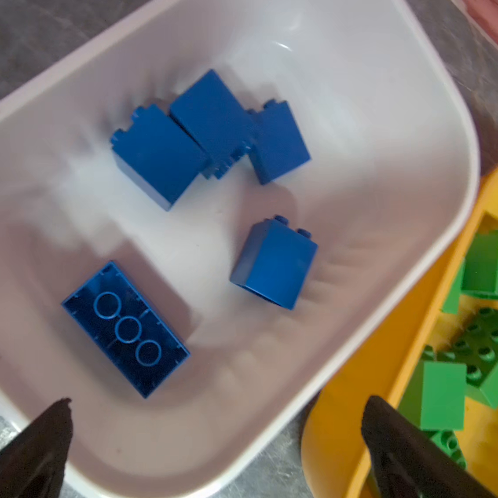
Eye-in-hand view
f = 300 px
- If this photo were rotated 90 degrees counterclockwise, would the glossy square blue brick at column 160, row 158 end up nearer the top or bottom?
- Bottom
- After mirroring the image left-to-right, which would appear higher, the glossy square blue brick at column 160, row 158 or the blue lego brick at column 108, row 305?
- The glossy square blue brick
